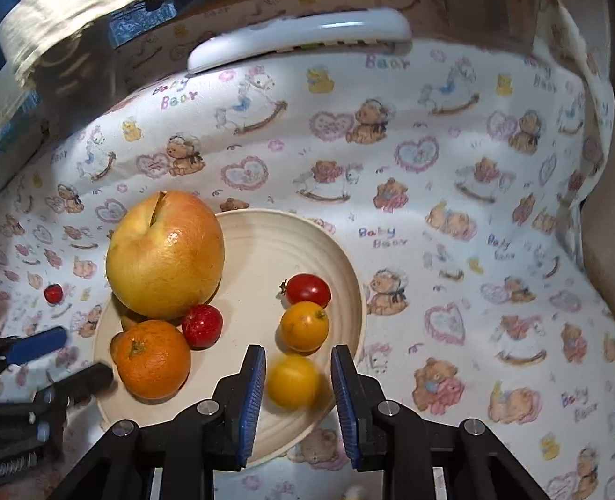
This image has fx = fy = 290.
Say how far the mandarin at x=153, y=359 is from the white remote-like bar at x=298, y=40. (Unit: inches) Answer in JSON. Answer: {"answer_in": 7.8}
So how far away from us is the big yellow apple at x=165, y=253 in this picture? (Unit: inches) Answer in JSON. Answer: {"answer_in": 5.8}
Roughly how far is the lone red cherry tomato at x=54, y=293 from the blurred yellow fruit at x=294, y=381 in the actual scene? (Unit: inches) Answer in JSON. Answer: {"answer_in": 12.1}
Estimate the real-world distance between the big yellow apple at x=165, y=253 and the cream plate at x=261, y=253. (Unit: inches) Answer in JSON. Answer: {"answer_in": 3.3}
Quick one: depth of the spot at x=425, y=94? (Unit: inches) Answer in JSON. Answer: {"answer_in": 6.2}
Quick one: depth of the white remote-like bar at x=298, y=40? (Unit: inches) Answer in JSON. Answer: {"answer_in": 5.2}
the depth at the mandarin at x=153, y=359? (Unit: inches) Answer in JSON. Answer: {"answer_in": 5.3}
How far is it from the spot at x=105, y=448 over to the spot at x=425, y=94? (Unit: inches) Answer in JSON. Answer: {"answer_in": 8.9}
